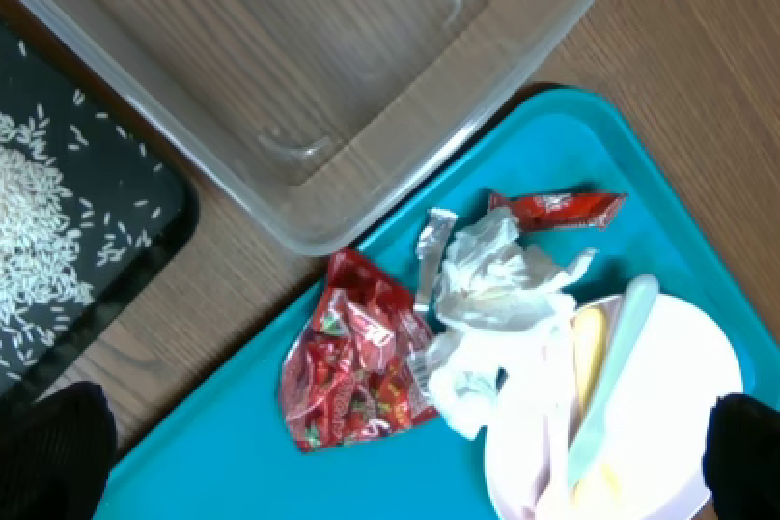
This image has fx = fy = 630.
Prompt: Estimate from the photo: is the shiny red snack wrapper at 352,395 more than 200 millimetres from the gripper's fingertips in a straight line? Return JSON.
Response: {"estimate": true}

Prompt: which direction does the shiny red snack wrapper need to be dragged to reach the round pale pink plate at 682,374, right or left? Return JSON.
Response: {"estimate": "right"}

